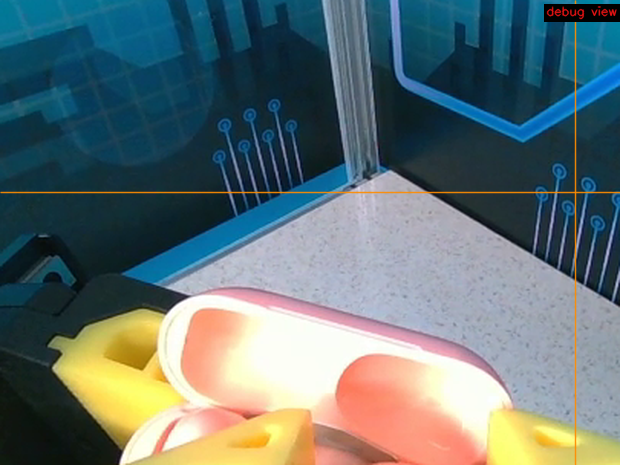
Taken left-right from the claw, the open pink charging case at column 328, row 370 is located 1 cm to the left.
